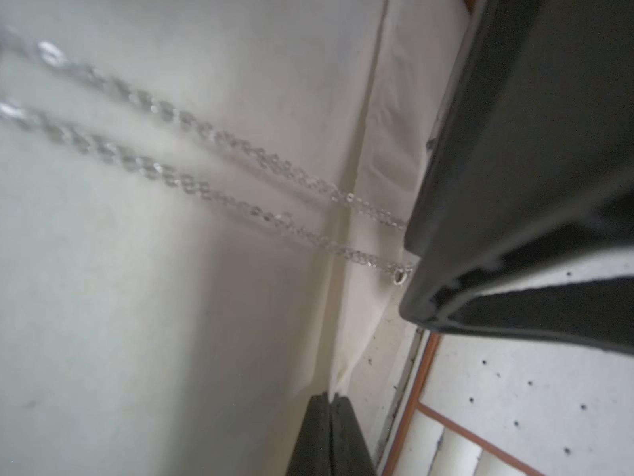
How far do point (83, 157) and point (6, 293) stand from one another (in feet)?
0.076

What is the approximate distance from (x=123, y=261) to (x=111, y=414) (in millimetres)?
32

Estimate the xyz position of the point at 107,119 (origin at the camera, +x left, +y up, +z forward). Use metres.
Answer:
(0.038, 0.020, 0.049)

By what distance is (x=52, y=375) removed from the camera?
0.047m

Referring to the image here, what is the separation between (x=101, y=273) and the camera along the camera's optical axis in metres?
0.050

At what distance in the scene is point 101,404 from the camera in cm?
5.5

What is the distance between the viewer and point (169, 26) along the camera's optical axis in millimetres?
53

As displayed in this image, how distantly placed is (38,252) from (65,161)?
0.015 m

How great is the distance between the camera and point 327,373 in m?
0.106

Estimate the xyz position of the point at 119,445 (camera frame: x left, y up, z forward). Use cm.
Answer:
(4.5, -4.5, 6.0)

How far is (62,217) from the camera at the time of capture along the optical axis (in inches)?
1.80

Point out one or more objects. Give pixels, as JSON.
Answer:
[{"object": "small ring", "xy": [400, 277]}, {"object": "chain", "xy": [186, 185]}]

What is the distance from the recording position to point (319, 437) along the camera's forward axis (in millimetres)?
69

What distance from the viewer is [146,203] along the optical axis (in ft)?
0.179
